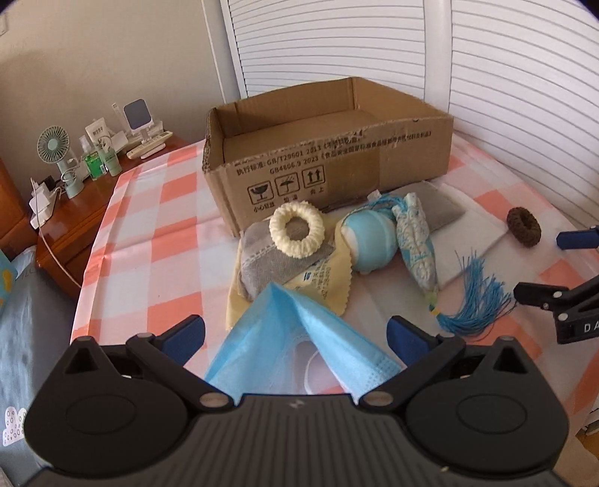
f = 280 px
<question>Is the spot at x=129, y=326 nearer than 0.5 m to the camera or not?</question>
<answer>Yes</answer>
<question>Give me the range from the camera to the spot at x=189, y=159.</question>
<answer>0.423 m</answer>
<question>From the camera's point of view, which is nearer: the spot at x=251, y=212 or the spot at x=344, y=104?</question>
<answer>The spot at x=251, y=212</answer>
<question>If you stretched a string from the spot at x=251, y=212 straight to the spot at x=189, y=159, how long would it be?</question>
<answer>0.251 m</answer>
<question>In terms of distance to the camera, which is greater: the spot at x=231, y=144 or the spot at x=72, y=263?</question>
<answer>The spot at x=72, y=263</answer>
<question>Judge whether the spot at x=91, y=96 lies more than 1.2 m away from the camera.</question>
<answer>No</answer>
